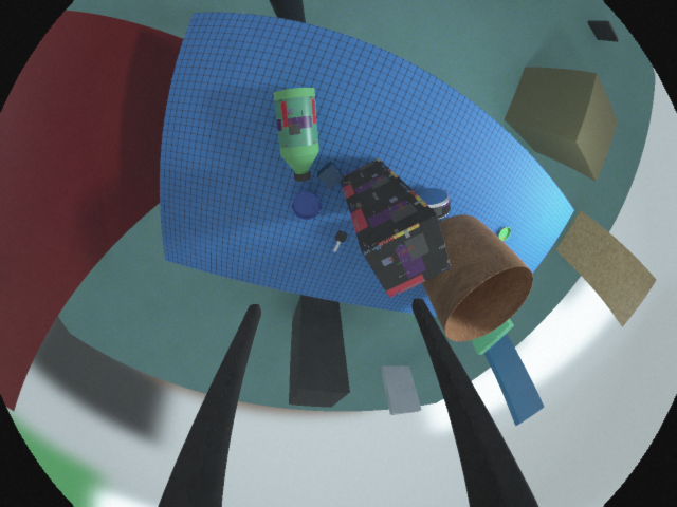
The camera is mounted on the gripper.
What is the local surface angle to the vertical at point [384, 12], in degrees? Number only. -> 90
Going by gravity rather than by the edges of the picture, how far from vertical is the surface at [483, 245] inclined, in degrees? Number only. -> 1
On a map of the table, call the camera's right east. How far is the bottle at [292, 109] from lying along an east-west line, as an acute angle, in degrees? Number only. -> 87
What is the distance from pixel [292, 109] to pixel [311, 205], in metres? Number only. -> 0.205
